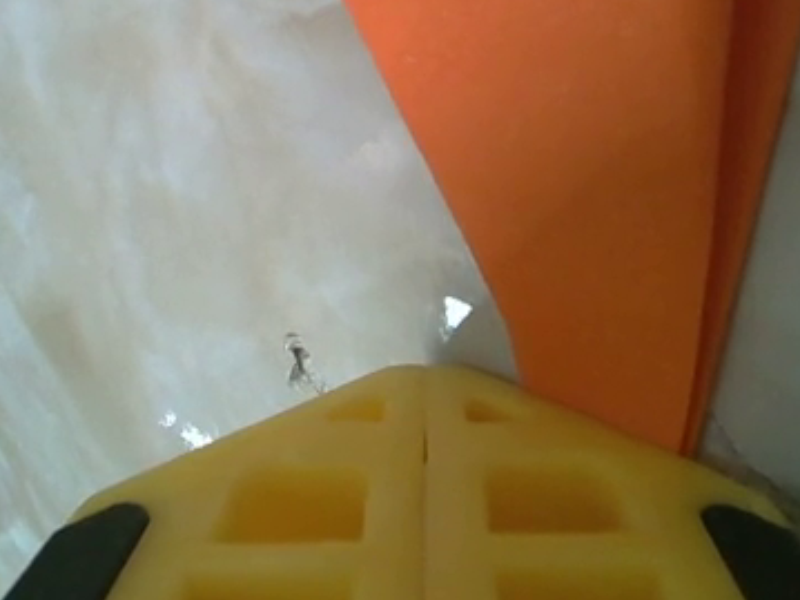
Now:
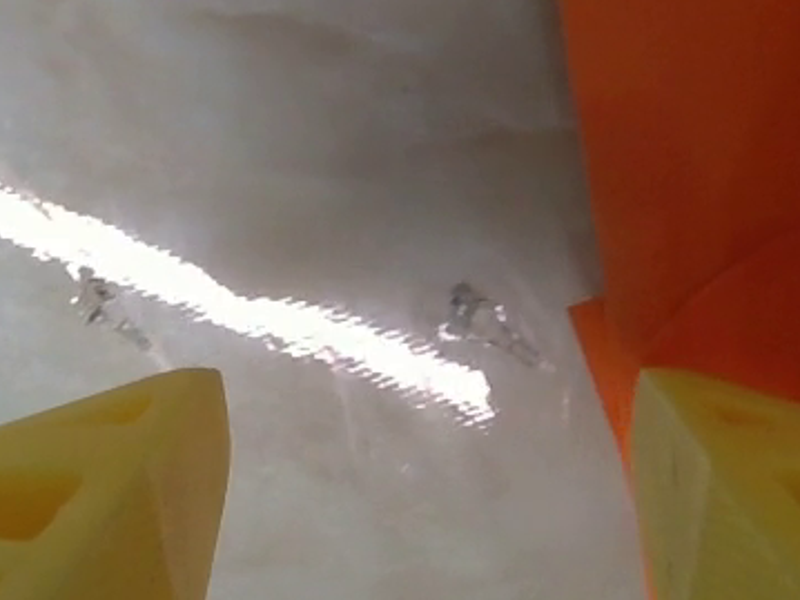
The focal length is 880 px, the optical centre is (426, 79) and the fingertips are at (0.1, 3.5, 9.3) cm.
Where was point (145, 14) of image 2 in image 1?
[252, 31]
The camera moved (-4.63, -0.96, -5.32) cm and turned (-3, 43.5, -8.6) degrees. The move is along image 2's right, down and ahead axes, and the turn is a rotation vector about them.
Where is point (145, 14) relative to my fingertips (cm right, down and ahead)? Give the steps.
In image 1: (252, 31)
Lens distortion: small
Corrected for the turn = (252, 31) rotated by (3, -43.5, 8.6) degrees = (-792, -188)
Disparity in x = -792 − 145 = -937 px
Pixels from centre = -792 − 426 = -1218 px
Depth = (focal length × move right − pixels from centre × move ahead) / disparity = (880 × (-4.63) − (-1218) × (-5.32)) / (-937) = (-4074.4 − 6479.76) / (-937) = -10554.16 / (-937) = 11.3 cm
Right of the camera = (x − centre x) × depth / focal length = (145 − 426) × 11.3 / 880 = -3.6 cm
Down from the camera = (y − centre y) × depth / focal length = (14 − 79) × 11.3 / 880 = -0.8 cm
From the fingertips = (right, down, depth) − fingertips = (-3.6, -0.8, 11.3) − (0.1, 3.5, 9.3) = (-3.7, -4.3, 2.0) cm
Between the fingers? no
